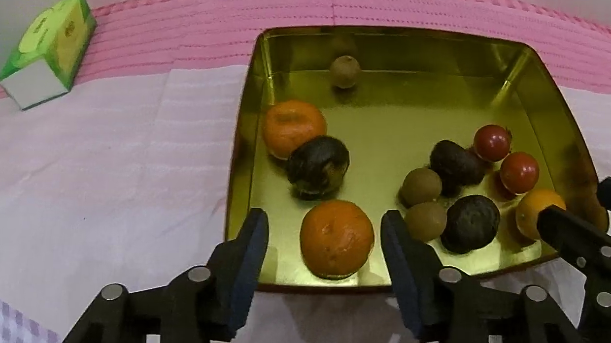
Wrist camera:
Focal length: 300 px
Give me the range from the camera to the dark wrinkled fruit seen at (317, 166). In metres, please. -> 0.168 metres
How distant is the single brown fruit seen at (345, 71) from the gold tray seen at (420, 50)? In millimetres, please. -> 67 millimetres
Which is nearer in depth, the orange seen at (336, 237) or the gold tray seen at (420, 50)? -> The orange
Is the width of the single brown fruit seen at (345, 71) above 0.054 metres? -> No
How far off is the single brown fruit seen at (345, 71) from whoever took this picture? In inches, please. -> 9.0 inches
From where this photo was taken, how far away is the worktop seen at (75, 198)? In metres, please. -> 0.185 metres
